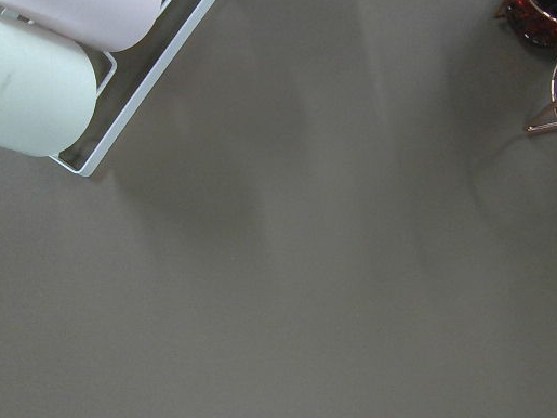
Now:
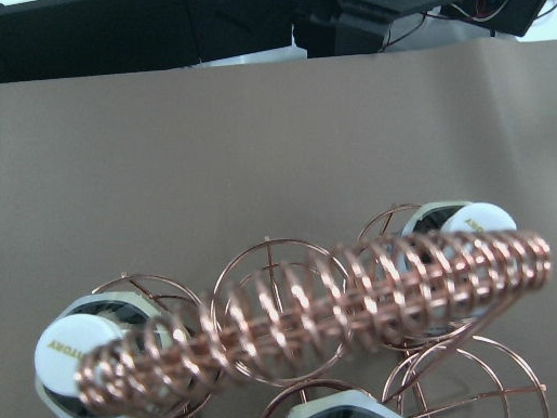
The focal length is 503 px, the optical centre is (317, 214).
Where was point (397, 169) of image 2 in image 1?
out of view
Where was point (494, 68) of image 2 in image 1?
out of view
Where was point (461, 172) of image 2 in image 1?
out of view
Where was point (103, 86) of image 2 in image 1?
out of view
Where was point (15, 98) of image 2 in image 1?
out of view
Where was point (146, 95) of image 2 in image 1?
out of view
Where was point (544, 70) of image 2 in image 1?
out of view
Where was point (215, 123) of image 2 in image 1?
out of view
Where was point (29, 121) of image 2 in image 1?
out of view
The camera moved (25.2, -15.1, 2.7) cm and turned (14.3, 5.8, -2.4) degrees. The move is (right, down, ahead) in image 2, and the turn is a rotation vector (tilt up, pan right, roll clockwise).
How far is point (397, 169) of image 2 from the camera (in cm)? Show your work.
Match in image 1: out of view, so can't triangulate
Estimated depth ≈ 46.1 cm
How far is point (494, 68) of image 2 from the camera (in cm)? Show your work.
Match in image 1: out of view, so can't triangulate
Estimated depth ≈ 50.6 cm
